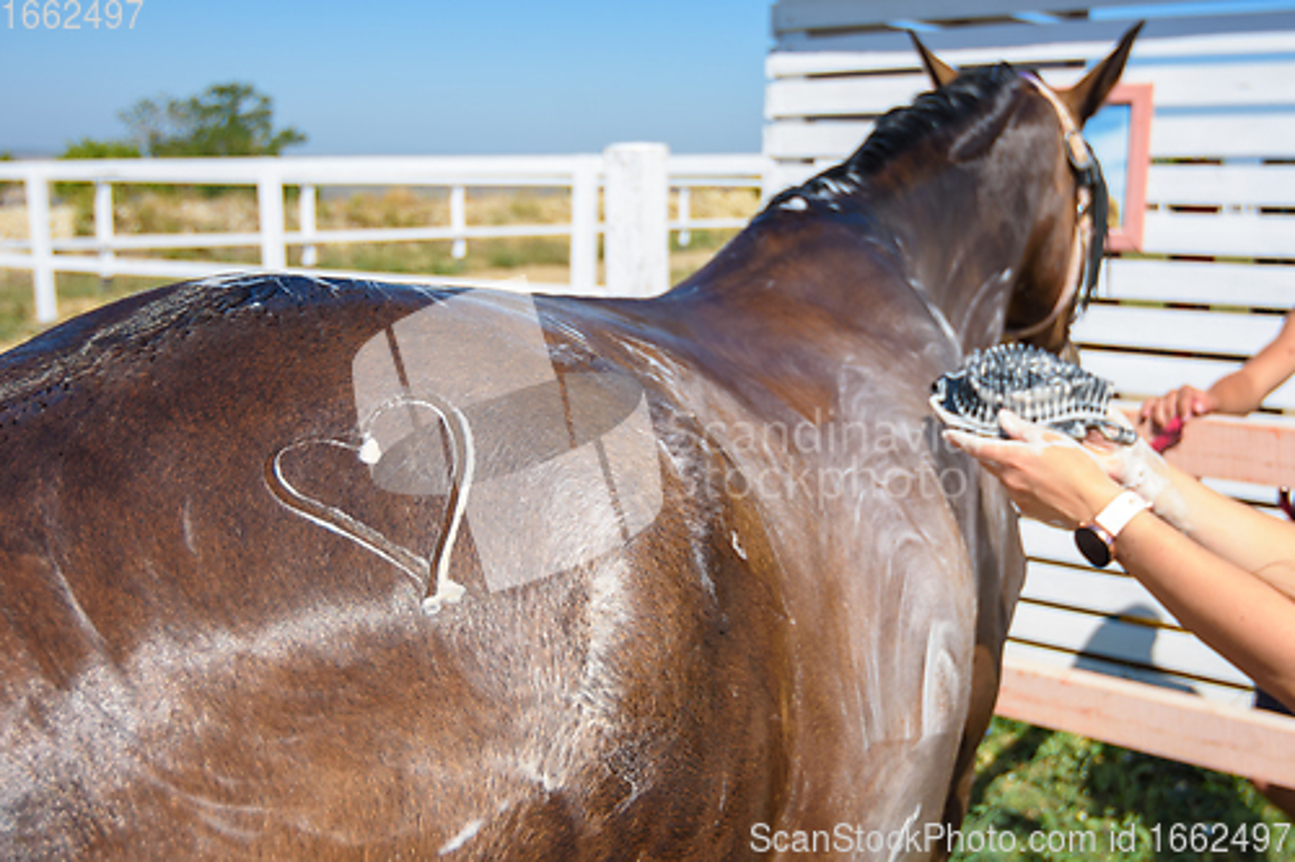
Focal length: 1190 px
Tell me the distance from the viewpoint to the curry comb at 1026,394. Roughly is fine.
0.97 m
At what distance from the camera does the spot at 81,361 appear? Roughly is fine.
0.77 m
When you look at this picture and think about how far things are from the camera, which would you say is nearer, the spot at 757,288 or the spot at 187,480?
The spot at 187,480
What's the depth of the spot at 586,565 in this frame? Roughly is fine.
0.79 m
